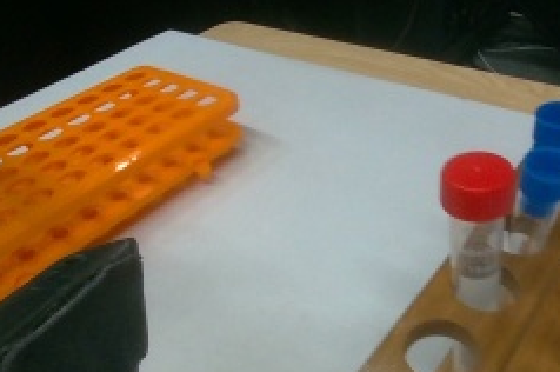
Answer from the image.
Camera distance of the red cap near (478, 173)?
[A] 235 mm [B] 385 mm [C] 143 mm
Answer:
[C]
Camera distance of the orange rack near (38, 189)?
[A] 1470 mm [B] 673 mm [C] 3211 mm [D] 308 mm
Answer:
[D]
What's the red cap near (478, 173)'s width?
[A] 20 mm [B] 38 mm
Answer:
[A]
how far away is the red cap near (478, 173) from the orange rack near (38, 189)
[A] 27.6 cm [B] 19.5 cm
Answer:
[A]
